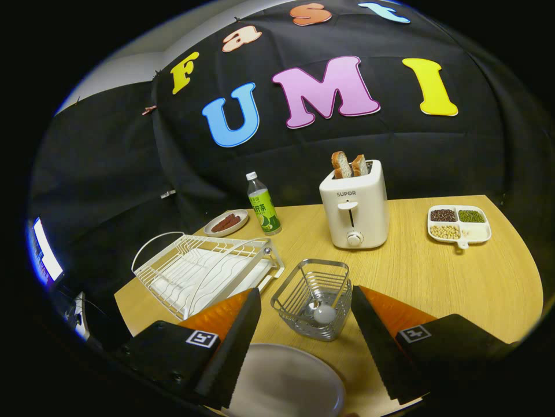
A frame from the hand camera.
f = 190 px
<question>The surface at (203, 143): how much farther than the surface at (302, 131) (centimetres)? Leave out the unit.</question>
<answer>23.5</answer>
<question>If I drew a straight line from the surface at (304, 292) to the surface at (467, 226), how long would it be (centimetres)? Leave out the unit.</question>
<answer>36.2</answer>
<question>Of the surface at (430, 167) and the surface at (412, 274), which one is farther from the camera?</question>
<answer>surface at (430, 167)</answer>
<question>How far does the surface at (467, 226) lie from the point of view of this shot (centimetres)? Leave out the unit.</question>
<answer>23.5</answer>
<question>Which of the surface at (304, 292) or the surface at (449, 144) is the shorter distance from the camera?</question>
<answer>surface at (304, 292)</answer>
<question>Give me the direct distance from the surface at (430, 167) to the surface at (302, 131). Give it in centimetres. Leave out the unit.</question>
<answer>47.4</answer>
